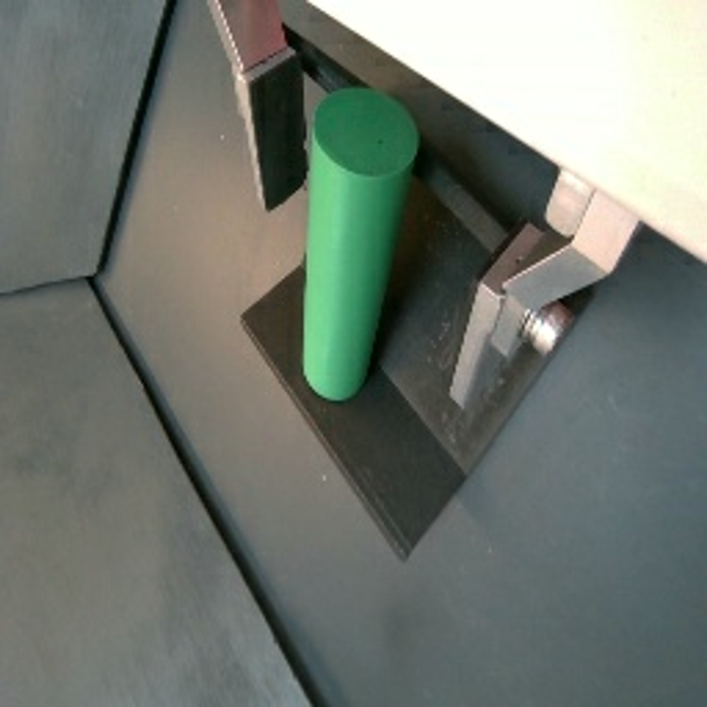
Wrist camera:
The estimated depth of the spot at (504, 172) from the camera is 18 cm.
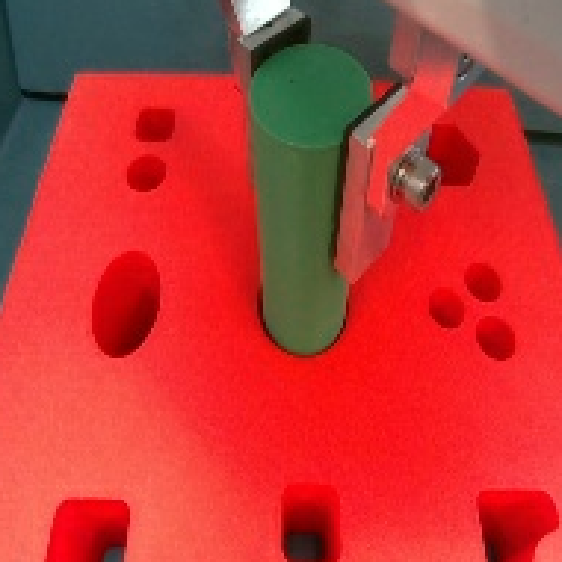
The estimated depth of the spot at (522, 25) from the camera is 7 cm.
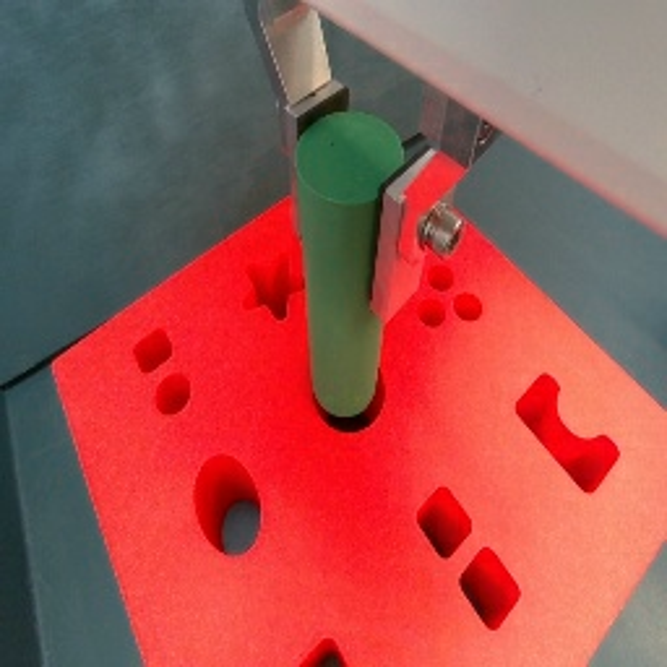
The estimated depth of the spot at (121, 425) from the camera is 20 cm.
